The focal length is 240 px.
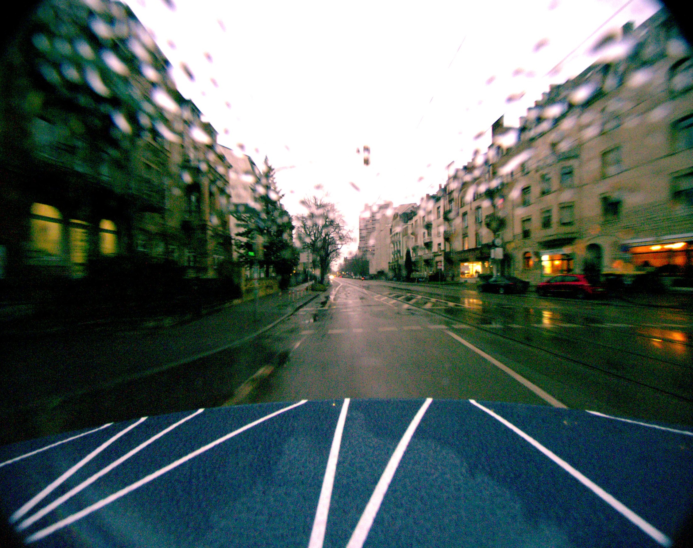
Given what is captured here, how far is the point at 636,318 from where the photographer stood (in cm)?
841

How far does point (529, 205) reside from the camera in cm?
2559

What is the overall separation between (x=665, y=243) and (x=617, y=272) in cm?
276

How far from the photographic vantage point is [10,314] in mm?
6701

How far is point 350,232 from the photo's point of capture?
53.6 meters

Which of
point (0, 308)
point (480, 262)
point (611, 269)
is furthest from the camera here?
point (480, 262)

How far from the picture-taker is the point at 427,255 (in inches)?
1933

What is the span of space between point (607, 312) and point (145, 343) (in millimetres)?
16322

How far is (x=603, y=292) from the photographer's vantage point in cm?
1453

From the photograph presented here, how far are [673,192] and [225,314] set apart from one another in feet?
87.3

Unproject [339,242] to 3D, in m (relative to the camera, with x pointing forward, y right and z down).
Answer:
(45.02, -1.53, -6.43)

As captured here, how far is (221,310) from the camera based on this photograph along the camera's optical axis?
35.9 ft

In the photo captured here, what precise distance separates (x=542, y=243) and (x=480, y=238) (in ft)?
37.1

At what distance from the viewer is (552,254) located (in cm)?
2281

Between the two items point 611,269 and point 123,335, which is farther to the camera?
point 611,269

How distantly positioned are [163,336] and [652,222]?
27.2 m

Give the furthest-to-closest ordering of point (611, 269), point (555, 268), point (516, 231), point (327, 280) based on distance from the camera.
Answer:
point (327, 280) > point (516, 231) > point (555, 268) > point (611, 269)

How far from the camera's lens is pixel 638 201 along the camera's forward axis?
54.7ft

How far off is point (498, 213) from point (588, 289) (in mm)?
17785

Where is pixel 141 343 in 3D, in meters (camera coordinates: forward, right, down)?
(6.29, -5.33, 1.72)

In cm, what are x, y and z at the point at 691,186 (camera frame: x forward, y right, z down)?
(1430, 2018, -530)

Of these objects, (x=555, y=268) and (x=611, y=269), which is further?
(x=555, y=268)

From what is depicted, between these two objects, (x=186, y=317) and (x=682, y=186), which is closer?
(x=186, y=317)
